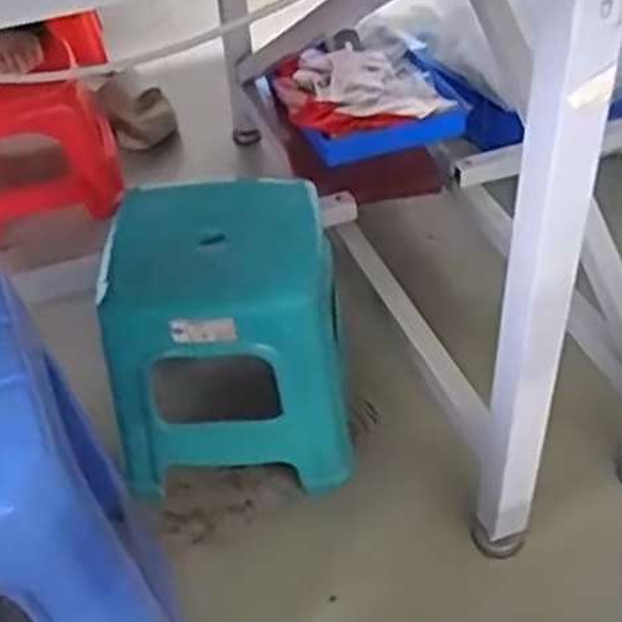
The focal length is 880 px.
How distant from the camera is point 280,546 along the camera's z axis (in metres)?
1.019

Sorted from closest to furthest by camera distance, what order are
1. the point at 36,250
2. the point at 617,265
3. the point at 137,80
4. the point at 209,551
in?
the point at 617,265 < the point at 209,551 < the point at 36,250 < the point at 137,80

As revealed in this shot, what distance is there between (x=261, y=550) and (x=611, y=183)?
34.15 inches

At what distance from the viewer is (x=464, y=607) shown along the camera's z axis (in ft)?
2.989

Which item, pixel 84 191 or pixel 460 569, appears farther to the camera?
pixel 84 191

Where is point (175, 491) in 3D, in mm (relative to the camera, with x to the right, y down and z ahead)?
(-162, 217, 1051)

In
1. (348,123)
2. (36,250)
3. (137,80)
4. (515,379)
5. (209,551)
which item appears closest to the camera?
(515,379)

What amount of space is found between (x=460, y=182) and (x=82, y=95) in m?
0.590

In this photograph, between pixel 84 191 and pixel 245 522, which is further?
pixel 84 191

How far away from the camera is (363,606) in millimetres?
932

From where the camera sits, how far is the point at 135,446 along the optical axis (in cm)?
101.3

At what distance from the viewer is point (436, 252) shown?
1.372m

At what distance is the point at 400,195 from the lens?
130.3 centimetres

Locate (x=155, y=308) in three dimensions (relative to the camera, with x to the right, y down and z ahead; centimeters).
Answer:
(-15.9, -0.2, 90.9)

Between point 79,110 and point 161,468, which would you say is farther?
point 79,110

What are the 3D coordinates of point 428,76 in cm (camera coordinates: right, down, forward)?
(18.6, -36.8, 140.0)

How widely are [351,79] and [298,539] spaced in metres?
0.661

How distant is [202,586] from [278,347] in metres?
0.300

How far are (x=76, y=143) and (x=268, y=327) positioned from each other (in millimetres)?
658

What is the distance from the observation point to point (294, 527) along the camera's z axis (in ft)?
3.397

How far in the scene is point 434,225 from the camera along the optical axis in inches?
52.55

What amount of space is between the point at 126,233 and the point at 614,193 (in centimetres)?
88.0

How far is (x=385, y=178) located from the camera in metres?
1.321
